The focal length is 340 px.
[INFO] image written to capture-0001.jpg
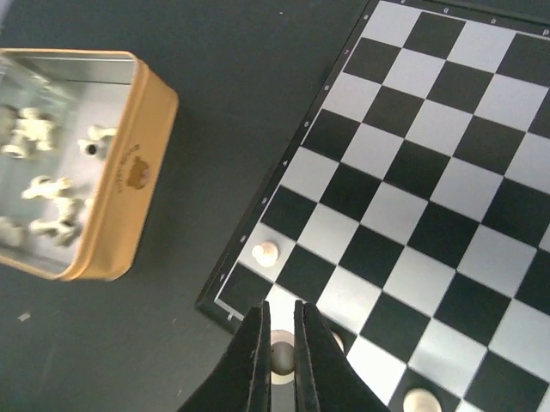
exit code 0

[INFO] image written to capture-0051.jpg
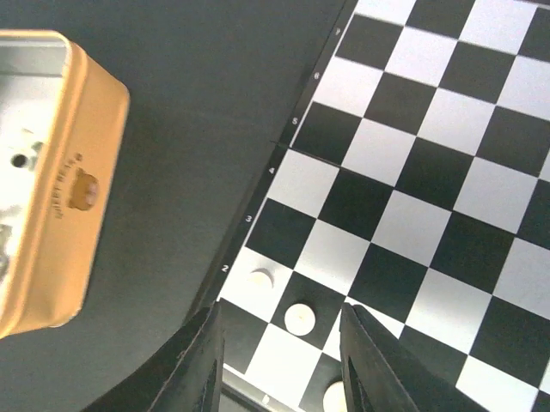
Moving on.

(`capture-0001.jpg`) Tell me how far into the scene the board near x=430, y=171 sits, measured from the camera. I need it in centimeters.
21.5 centimetres
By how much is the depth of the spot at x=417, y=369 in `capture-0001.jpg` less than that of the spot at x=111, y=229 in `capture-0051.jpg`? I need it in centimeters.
3.8 centimetres
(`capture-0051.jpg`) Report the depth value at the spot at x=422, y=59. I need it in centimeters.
19.3 centimetres
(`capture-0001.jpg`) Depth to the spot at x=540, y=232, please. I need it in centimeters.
19.0 centimetres
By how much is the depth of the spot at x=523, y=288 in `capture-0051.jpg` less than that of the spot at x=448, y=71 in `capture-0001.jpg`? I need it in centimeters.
6.4 centimetres
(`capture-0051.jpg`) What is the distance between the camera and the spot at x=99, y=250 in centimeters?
23.0 centimetres
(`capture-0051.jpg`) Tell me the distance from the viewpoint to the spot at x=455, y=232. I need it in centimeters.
17.2 centimetres
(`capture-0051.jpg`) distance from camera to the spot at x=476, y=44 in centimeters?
18.8 centimetres
